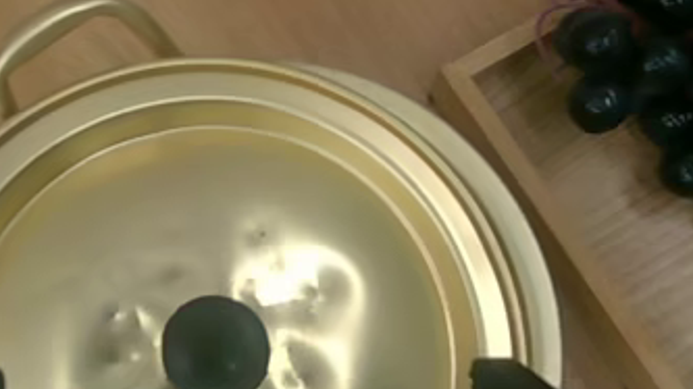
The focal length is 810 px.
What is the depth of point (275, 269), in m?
0.223
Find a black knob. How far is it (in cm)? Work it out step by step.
Pixel: (215, 338)
Edges: (163, 350), (269, 350)
Apparent size = 269 - 163 = 106 px
True size ≈ 2.5 cm
Depth = focal length · true size / apparent size = 810 · 2.5 / 106 = 19.1 cm
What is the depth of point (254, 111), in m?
0.235
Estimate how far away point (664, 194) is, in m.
0.299
